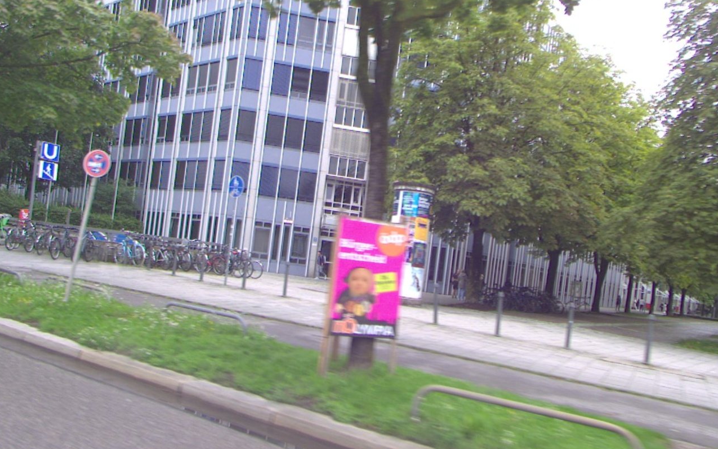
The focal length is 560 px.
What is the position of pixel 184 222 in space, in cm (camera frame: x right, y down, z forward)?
(-1159, -9, 3737)

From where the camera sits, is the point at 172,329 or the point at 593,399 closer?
the point at 593,399

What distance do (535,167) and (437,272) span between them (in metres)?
15.7

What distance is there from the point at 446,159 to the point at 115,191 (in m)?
28.2

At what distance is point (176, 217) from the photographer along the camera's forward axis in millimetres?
38099

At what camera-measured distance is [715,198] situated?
16.8 m

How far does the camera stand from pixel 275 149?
3543 cm

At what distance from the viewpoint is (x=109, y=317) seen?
8.69 metres

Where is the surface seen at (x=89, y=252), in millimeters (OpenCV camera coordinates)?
(-9232, 932, 19330)

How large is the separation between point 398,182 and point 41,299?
1288 centimetres

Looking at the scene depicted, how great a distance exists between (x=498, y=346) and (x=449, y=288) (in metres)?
26.1

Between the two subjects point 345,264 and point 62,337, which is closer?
point 345,264

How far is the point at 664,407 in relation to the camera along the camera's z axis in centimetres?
679

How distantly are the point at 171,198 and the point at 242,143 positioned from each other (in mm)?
7233

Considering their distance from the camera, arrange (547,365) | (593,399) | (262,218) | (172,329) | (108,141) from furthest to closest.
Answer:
(108,141) → (262,218) → (547,365) → (172,329) → (593,399)

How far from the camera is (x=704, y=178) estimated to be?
16681 millimetres

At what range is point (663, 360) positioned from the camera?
1139cm

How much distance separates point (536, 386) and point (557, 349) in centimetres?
397

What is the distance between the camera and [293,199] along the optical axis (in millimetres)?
35456

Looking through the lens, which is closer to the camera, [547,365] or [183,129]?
[547,365]

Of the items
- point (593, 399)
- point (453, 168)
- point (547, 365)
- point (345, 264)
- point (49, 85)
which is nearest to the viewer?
point (345, 264)

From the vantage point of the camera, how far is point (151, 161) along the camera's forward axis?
134 ft

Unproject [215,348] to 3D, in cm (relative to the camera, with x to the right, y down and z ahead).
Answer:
(-183, 152, 706)
